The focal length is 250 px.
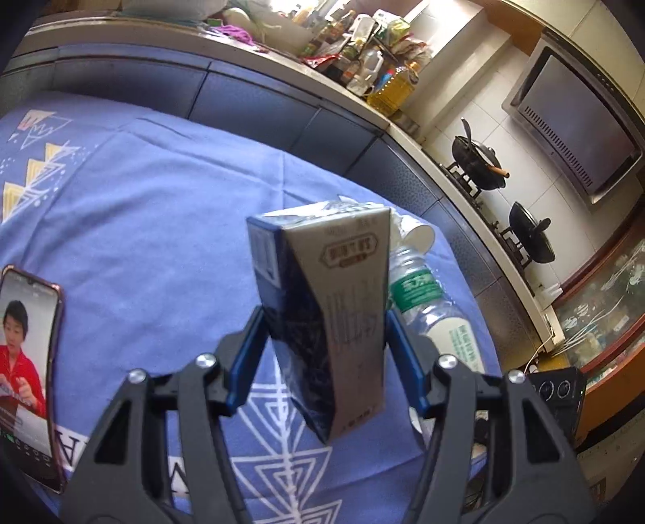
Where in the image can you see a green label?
(417, 289)

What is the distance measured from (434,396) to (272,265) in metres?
0.071

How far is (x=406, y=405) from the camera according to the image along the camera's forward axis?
0.803ft

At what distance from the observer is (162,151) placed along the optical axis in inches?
9.84

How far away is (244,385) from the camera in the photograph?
77 millimetres

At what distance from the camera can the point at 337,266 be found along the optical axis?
0.088m

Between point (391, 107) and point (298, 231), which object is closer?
point (298, 231)

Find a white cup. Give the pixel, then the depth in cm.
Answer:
(415,238), 39.7 cm

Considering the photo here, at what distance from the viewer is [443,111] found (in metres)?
1.146

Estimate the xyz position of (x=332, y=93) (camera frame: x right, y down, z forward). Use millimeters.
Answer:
(19, -496, 649)

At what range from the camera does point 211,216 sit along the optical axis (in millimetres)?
245

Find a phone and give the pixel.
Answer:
(28, 363)

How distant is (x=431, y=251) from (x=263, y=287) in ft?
1.618

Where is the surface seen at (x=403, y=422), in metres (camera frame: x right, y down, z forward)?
(0.088, 0.192, 0.227)

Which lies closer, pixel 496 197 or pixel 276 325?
pixel 276 325

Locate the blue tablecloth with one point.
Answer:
[141,210]

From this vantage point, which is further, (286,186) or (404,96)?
(404,96)

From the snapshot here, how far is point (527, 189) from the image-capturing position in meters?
0.973

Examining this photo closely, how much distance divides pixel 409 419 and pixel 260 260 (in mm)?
268

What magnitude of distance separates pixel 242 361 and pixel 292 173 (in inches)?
13.80

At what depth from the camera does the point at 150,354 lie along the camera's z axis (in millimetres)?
135
